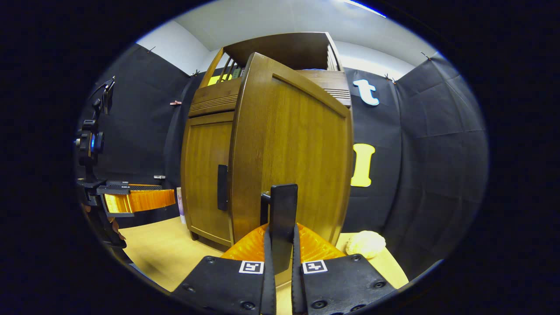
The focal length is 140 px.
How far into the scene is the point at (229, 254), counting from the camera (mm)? 72 mm
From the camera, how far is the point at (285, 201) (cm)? 11.5 cm
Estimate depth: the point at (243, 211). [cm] 12.6 cm
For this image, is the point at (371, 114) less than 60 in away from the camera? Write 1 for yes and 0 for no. 1
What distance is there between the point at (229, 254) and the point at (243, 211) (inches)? 2.2 in
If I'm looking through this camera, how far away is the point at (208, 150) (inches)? 15.7 in
